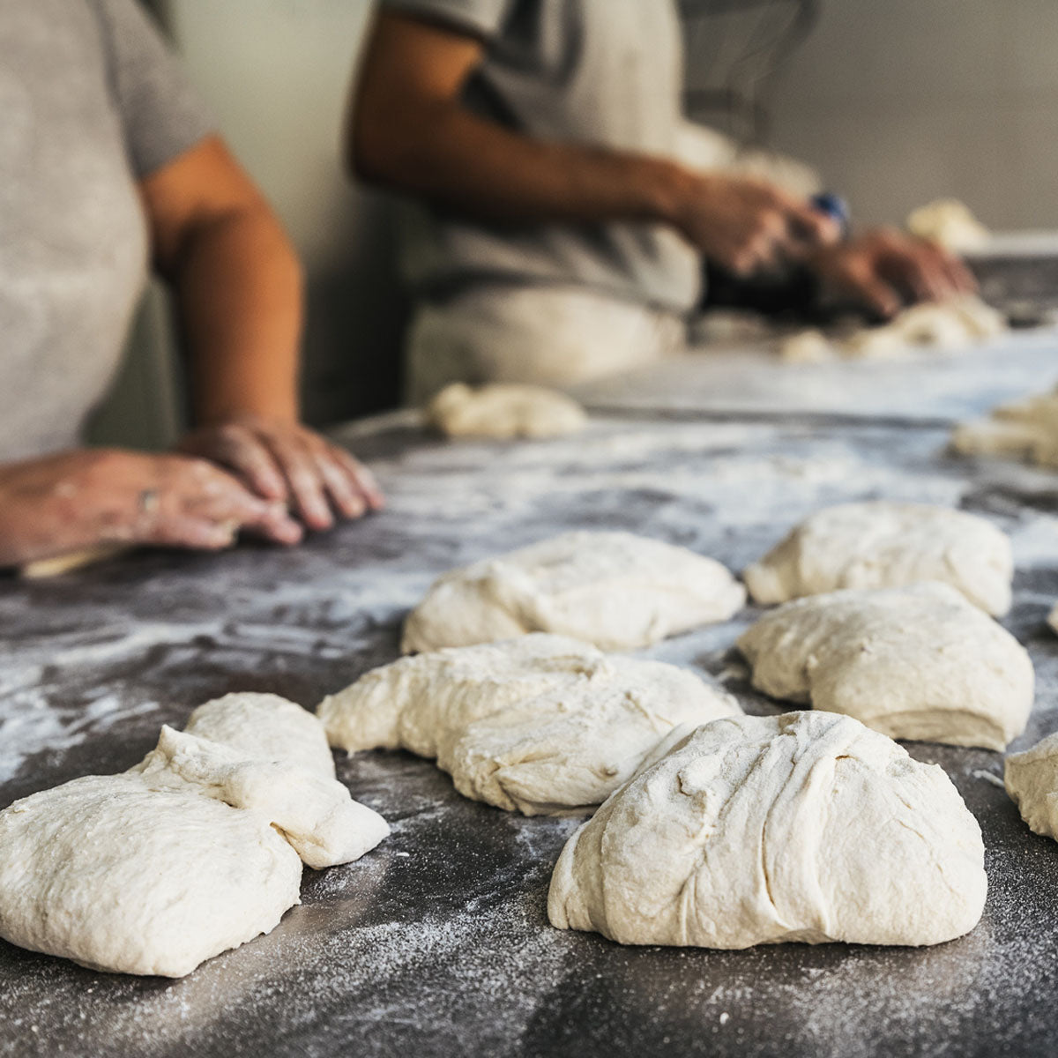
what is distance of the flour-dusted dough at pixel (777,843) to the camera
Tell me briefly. 70.1 cm, roughly.
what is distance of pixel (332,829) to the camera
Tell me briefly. 73.1 cm, roughly.
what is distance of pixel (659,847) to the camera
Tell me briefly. 70.5 cm, roughly.
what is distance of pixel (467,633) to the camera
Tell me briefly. 87.4 cm, roughly.
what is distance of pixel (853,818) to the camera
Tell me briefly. 70.6 cm, roughly.
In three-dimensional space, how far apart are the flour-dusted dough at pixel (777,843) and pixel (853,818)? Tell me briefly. 3.3 cm or so.
